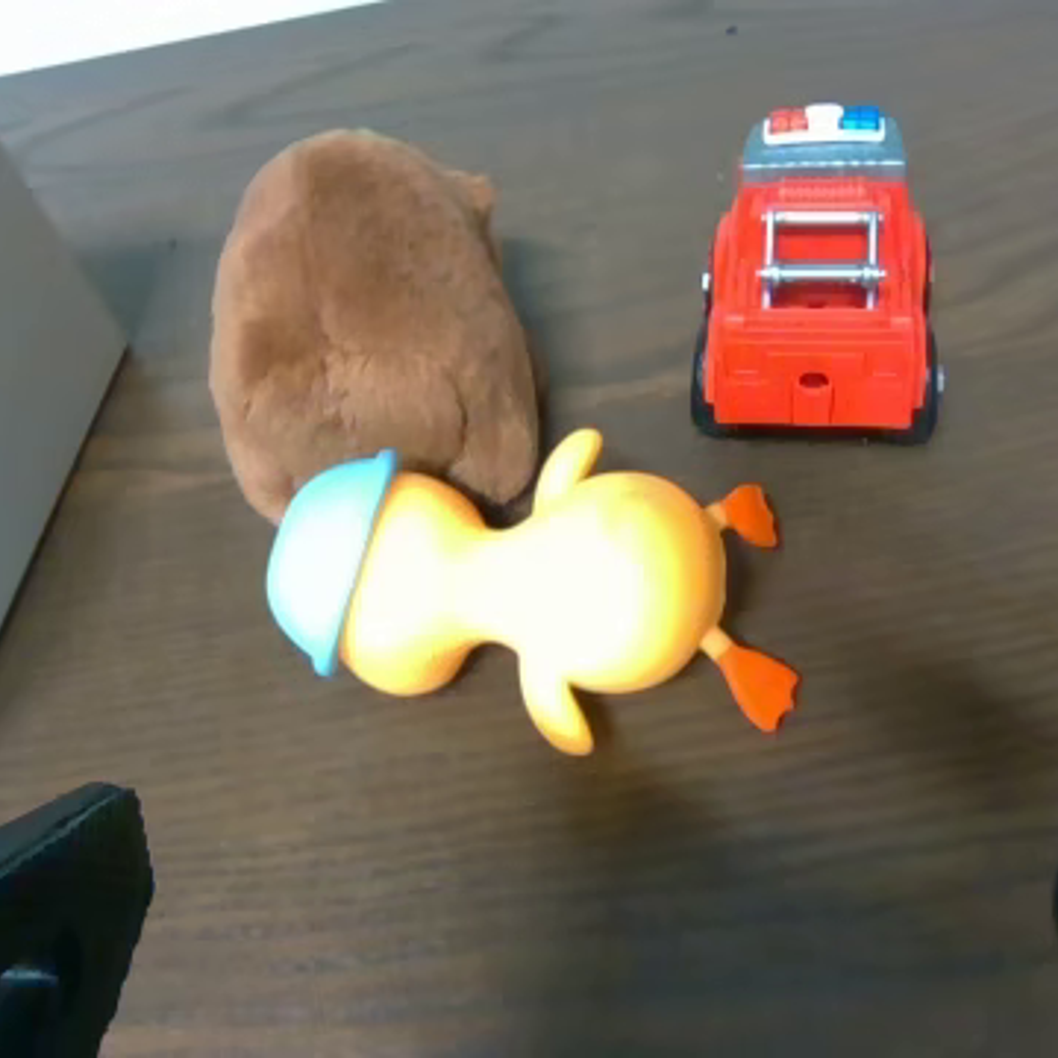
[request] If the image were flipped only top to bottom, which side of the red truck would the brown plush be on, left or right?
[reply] left
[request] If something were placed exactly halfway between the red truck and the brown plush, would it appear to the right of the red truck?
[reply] no
